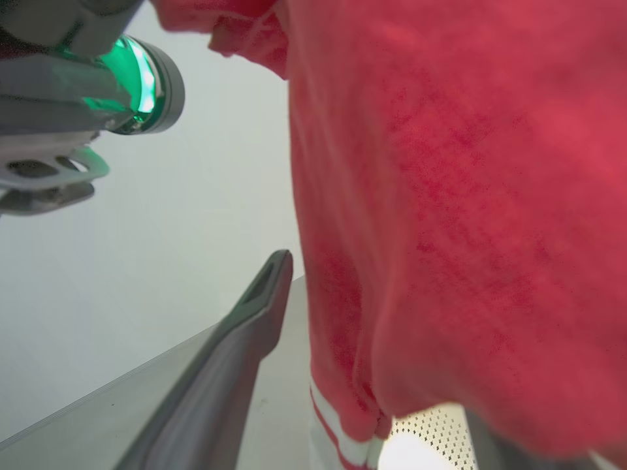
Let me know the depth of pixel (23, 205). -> About 0.086 metres.
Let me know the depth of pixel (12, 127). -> About 0.085 metres.
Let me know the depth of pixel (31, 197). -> About 0.085 metres.
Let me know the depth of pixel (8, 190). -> About 0.080 metres.
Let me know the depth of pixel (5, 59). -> About 0.080 metres.
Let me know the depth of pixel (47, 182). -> About 0.086 metres.
